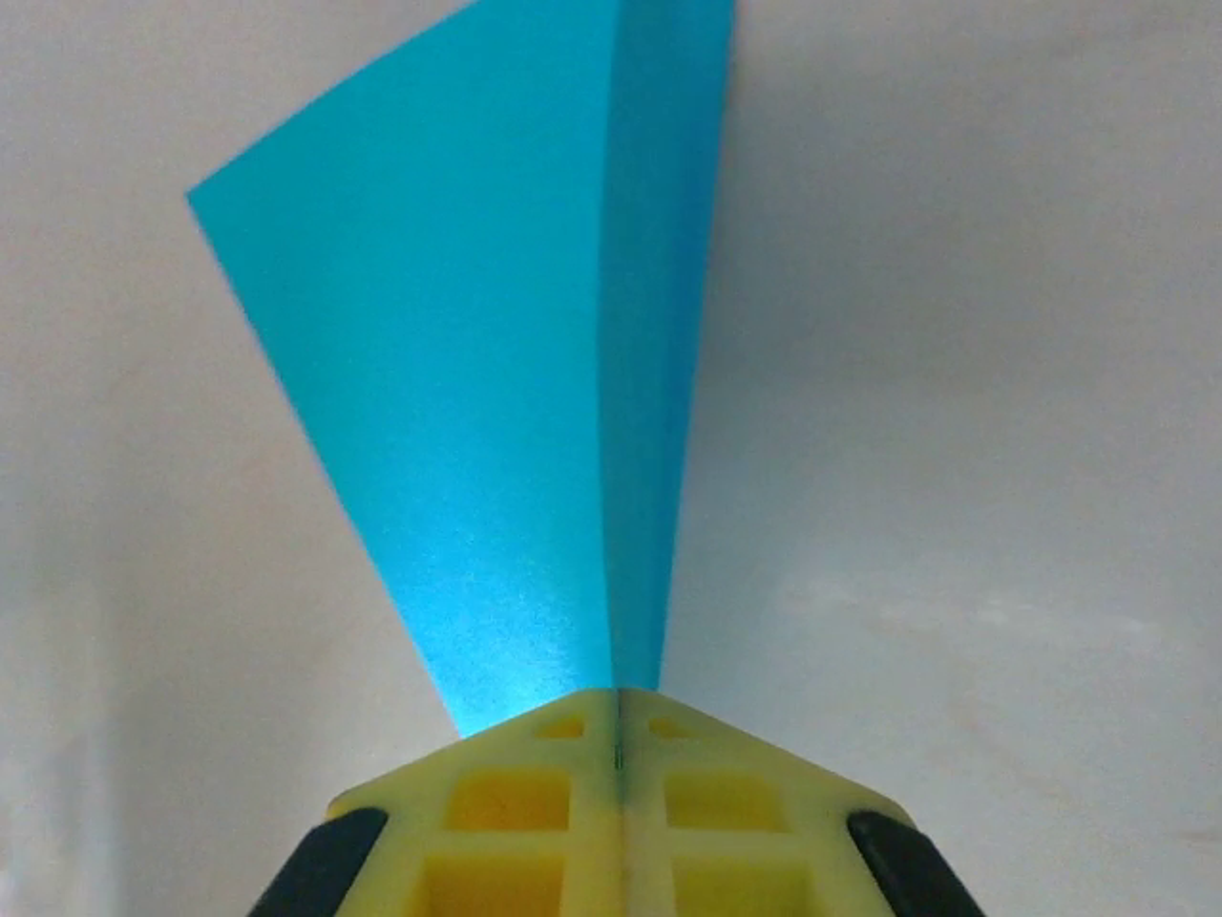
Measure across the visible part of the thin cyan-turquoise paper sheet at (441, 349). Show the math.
True size ≈ 7.0 cm
Opposite edges: (254, 330), (692, 376)
Size in pixels = sqrt((692 - 254)^2 + (376 - 330)^2) = 440 px
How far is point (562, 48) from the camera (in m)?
0.09
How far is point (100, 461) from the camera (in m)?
0.21
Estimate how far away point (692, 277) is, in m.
0.12
